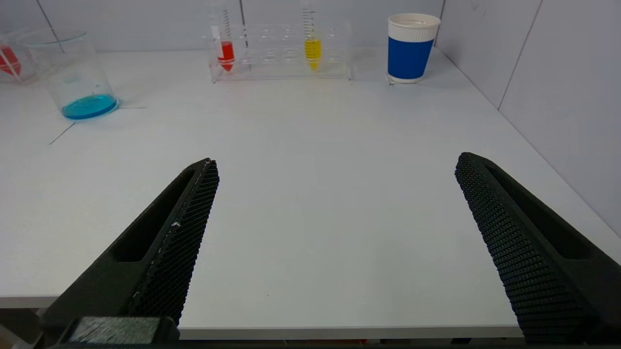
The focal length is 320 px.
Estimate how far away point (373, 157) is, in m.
0.36
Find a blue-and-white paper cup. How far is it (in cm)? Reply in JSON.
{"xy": [413, 27], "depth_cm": 44.9}
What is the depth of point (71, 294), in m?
0.07
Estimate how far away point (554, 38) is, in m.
0.33
